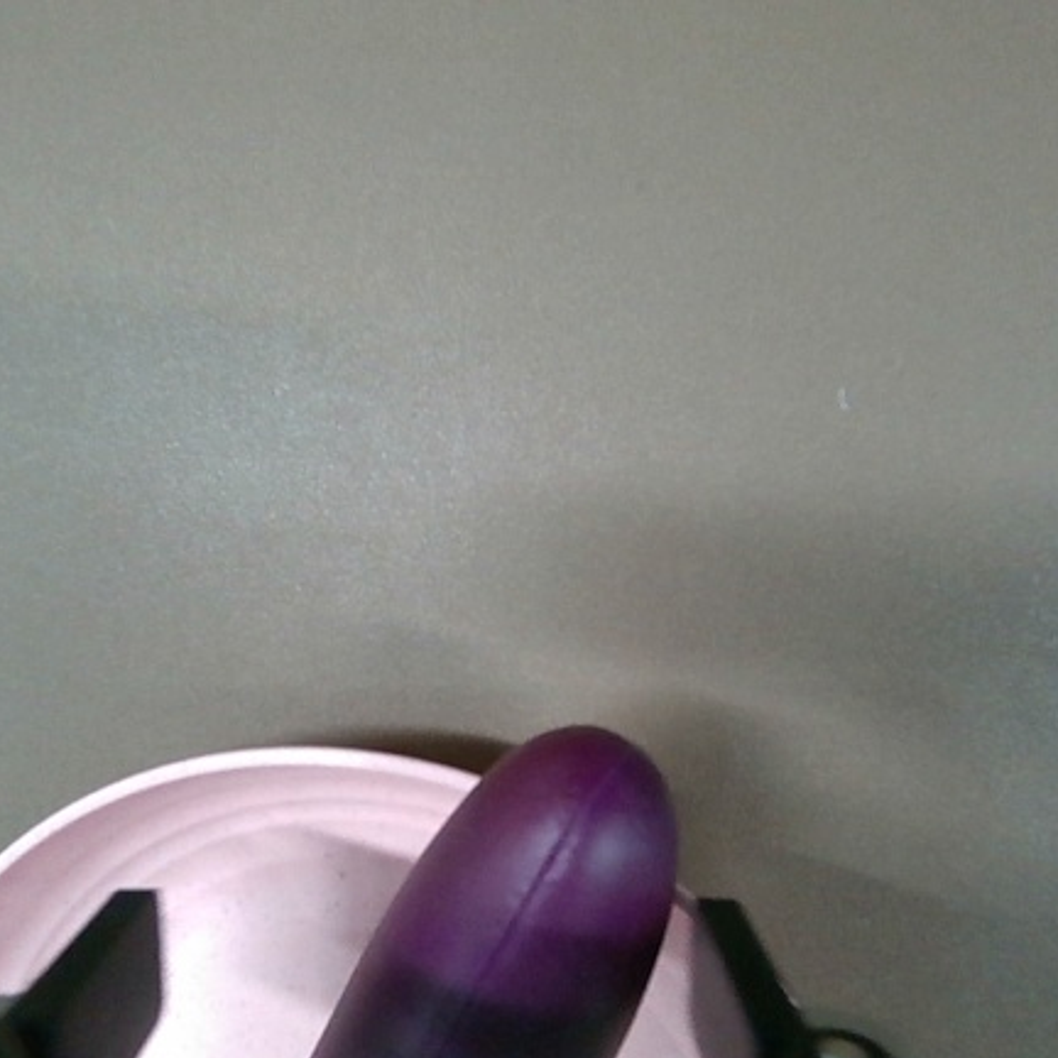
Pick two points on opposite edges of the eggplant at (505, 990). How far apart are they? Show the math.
Real size ≈ 3.8 cm
Opposite edges: (381, 927), (619, 1049)
Apparent size = √((619 − 381)² + (1049 − 927)²) = 267 px
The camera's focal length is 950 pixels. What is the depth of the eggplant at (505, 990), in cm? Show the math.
Depth = focal length × real size ÷ apparent size = 950 × 3.8 ÷ 267 = 13.5 cm
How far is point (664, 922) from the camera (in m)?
0.14
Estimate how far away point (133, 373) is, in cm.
19.0
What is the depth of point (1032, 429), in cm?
16.1
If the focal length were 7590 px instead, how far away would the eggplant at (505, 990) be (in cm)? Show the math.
Depth = focal length × real size ÷ apparent size = 7590 × 3.8 ÷ 267 = 108.0 cm
